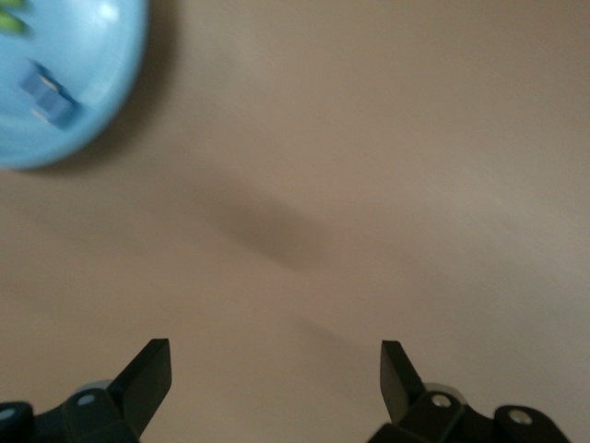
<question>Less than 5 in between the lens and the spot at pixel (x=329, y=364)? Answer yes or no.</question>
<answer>No</answer>
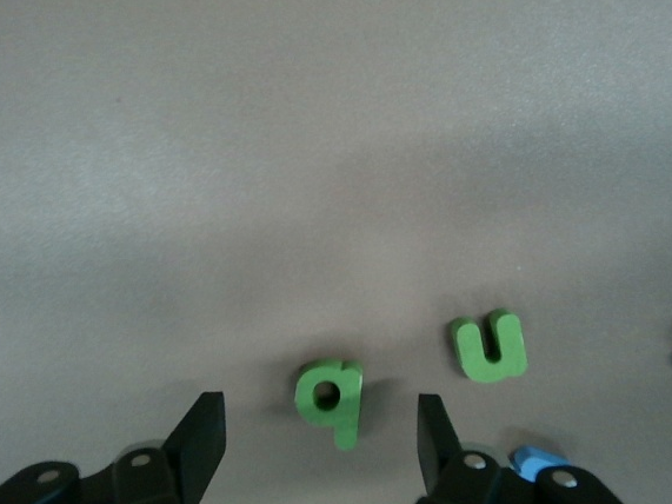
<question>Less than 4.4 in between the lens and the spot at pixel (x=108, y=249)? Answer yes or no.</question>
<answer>No</answer>
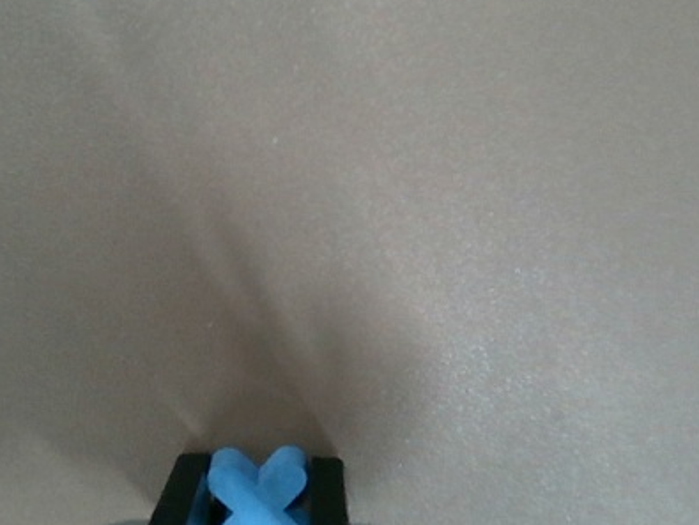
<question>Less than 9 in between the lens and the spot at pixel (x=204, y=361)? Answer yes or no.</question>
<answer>Yes</answer>
